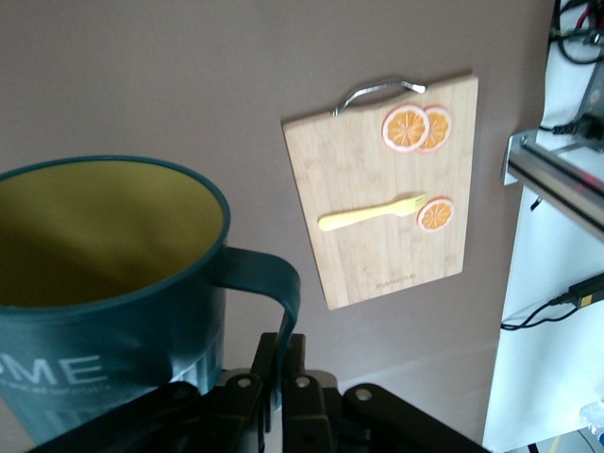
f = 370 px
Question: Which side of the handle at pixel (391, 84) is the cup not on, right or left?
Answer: right

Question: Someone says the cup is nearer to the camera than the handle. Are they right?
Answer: yes

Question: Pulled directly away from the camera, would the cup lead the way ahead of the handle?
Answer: no

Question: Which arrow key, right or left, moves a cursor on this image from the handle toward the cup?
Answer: left

